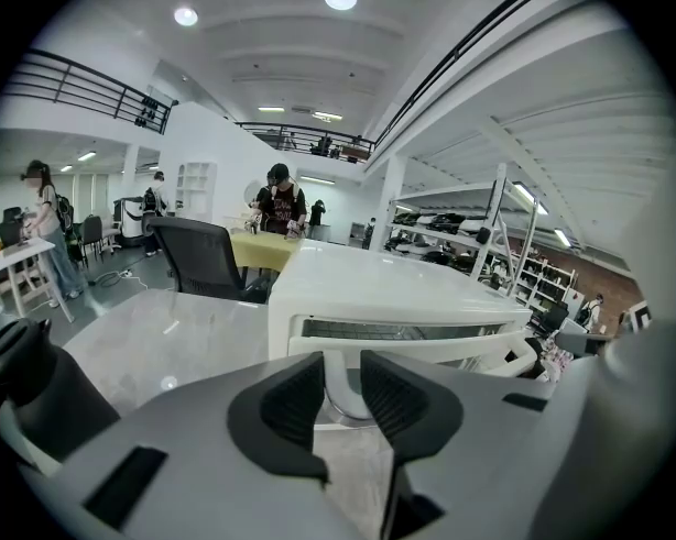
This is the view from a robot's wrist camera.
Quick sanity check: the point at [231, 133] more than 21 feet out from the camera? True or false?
False

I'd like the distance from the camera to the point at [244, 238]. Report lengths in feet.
5

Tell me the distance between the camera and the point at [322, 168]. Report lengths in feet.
14

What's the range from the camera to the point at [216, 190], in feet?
10

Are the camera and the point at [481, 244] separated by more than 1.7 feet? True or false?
True

